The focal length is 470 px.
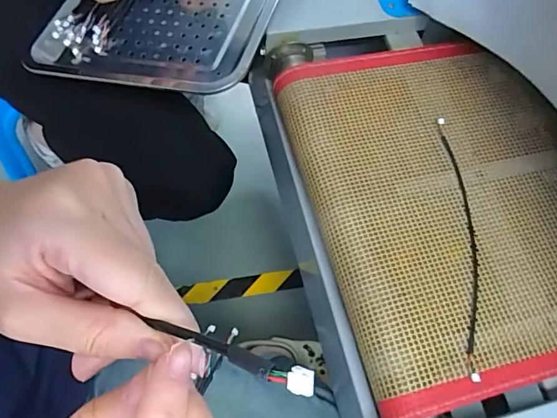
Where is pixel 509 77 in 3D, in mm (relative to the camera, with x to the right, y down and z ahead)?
(285, -162, 574)

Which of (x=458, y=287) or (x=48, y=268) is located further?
(x=458, y=287)

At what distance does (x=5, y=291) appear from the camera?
6.19 inches

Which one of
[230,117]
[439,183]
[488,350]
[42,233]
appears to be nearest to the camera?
[42,233]

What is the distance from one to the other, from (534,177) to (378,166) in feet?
0.573

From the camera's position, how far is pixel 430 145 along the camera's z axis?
0.518m

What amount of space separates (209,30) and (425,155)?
0.294 metres

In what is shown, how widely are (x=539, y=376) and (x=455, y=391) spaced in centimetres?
8.7

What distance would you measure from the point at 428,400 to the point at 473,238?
17.0cm

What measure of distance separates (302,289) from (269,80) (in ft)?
1.790

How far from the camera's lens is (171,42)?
1.857 ft

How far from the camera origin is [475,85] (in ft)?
1.858

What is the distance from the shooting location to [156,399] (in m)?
0.140

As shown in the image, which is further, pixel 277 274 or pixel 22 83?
pixel 277 274

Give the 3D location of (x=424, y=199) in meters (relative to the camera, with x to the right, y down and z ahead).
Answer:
(0.155, -0.010, 0.495)

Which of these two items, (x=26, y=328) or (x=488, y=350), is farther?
(x=488, y=350)

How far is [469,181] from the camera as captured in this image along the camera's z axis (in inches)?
19.93

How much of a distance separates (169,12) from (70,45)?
0.429ft

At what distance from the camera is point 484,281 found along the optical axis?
458mm

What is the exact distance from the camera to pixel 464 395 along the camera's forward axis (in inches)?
15.94

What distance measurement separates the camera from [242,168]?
1.227m

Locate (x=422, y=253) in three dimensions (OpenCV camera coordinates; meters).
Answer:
(0.146, 0.045, 0.473)

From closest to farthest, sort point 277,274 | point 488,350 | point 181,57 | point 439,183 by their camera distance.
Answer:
point 488,350, point 439,183, point 181,57, point 277,274
